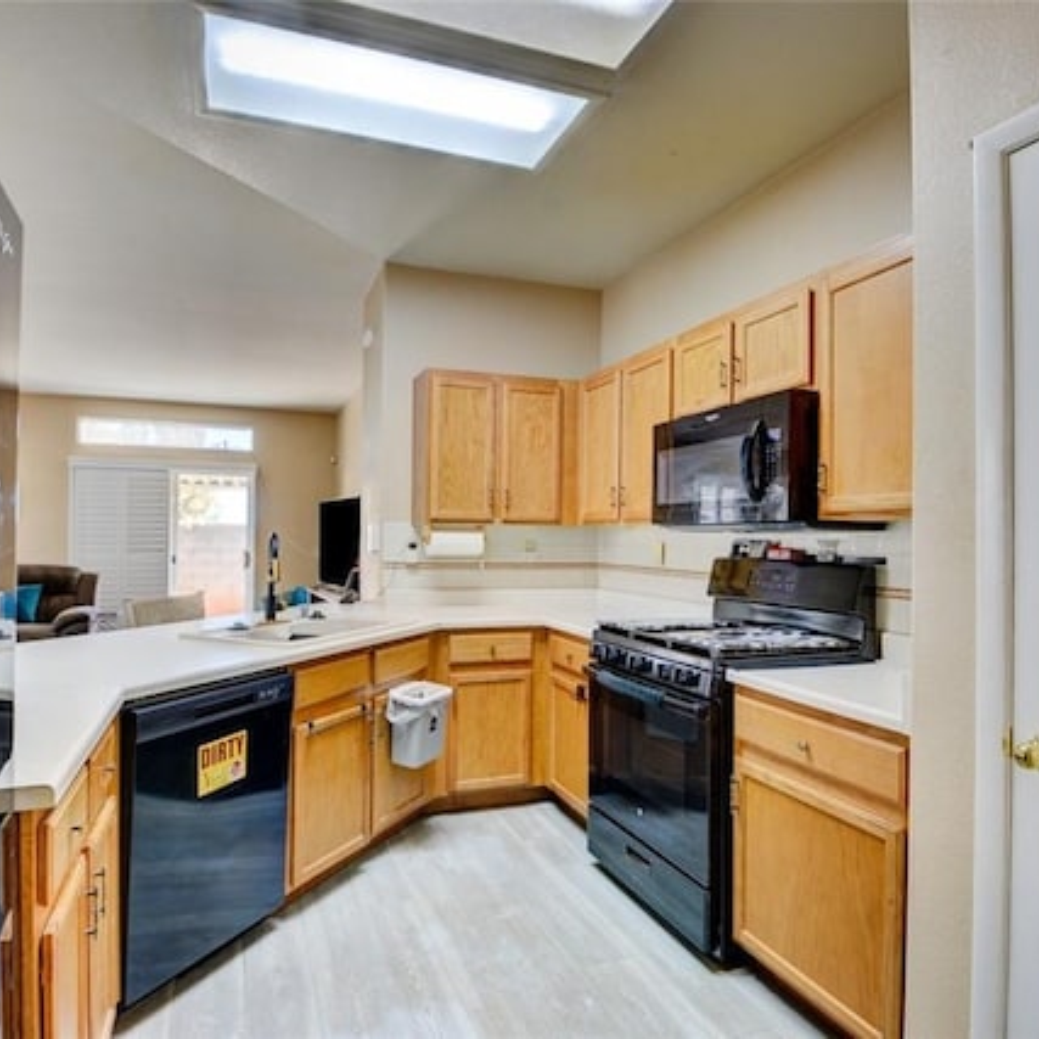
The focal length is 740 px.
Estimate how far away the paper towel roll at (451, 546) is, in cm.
372.9
